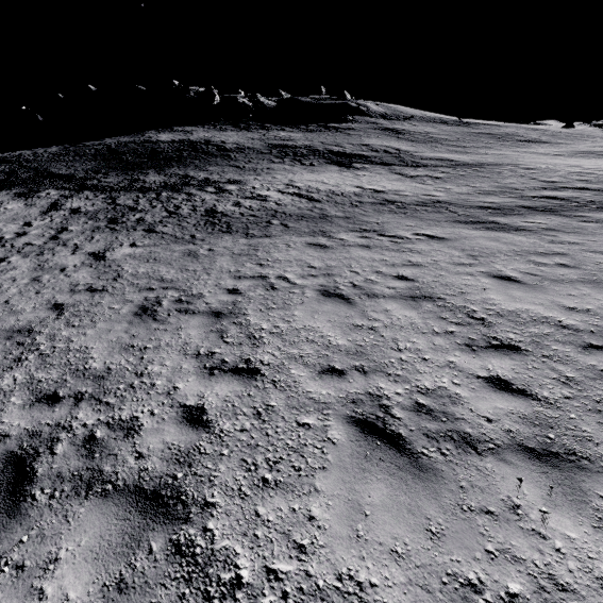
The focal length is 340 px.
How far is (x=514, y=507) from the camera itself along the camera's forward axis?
306 cm

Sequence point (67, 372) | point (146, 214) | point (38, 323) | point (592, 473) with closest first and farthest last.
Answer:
point (592, 473) < point (67, 372) < point (38, 323) < point (146, 214)

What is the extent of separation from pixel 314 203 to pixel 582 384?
1462 cm

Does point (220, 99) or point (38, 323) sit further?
point (220, 99)

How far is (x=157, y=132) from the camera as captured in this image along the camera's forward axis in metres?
46.5

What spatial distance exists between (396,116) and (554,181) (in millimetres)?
52213

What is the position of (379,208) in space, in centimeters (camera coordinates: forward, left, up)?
(1591, -366, 434)

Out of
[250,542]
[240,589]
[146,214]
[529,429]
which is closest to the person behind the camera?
[240,589]

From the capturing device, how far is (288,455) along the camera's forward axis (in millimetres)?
3772

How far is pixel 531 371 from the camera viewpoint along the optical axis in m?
4.77

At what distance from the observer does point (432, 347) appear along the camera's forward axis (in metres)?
5.49

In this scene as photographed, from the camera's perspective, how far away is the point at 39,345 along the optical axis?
6.49 meters

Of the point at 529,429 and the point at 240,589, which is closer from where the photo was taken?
the point at 240,589

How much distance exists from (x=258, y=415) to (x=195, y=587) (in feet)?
6.18

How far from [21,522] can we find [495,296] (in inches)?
317

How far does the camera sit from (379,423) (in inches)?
161

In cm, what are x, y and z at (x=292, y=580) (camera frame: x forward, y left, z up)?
(268, 6, -221)

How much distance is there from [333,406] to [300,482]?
3.76ft

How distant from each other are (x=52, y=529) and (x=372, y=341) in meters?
4.59

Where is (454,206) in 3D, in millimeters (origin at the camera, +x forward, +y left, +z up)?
(15664, -7123, 4392)

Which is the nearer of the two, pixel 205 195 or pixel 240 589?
pixel 240 589

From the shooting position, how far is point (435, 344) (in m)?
5.57

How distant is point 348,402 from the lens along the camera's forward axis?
14.6ft
